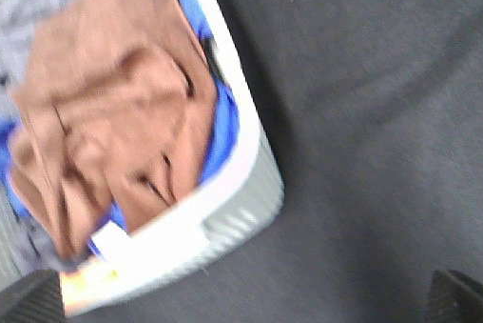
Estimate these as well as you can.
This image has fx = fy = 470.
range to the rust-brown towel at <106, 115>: 42.4 centimeters
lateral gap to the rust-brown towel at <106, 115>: left by 12.1 centimeters
